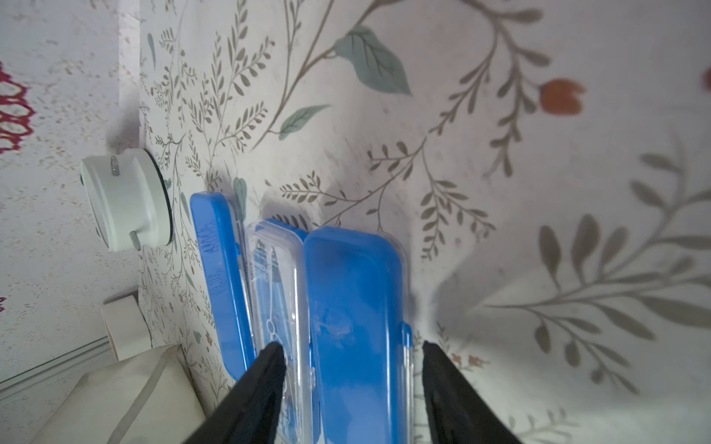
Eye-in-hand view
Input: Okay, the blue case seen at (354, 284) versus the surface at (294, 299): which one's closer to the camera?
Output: the blue case seen at (354, 284)
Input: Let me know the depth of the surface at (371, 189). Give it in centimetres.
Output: ~10.9 cm
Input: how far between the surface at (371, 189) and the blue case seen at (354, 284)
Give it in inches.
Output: ~1.5 in
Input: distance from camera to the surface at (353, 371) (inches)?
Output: ~4.6 in
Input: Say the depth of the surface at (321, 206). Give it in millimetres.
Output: ~131 mm
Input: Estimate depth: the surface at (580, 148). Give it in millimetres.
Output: ~65 mm
